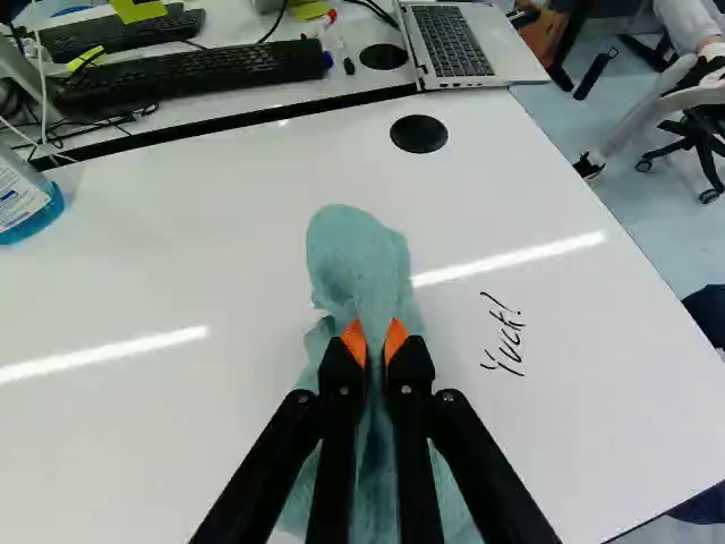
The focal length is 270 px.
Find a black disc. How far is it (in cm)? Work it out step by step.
Position in the image: (414, 133)
Edge pixels: (390, 134), (448, 134)
Span in the image = 448 - 390 = 58 px
Physical span ~ 8.9 cm
Depth = focal length * physical span / span in the image = 270 * 8.9 / 58 = 41.4 cm
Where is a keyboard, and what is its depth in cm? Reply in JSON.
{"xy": [451, 44], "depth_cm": 49.9}
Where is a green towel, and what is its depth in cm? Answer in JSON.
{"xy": [358, 260], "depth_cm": 15.2}
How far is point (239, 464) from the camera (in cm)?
22.7
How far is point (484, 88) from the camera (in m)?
0.470
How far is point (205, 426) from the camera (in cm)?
23.8
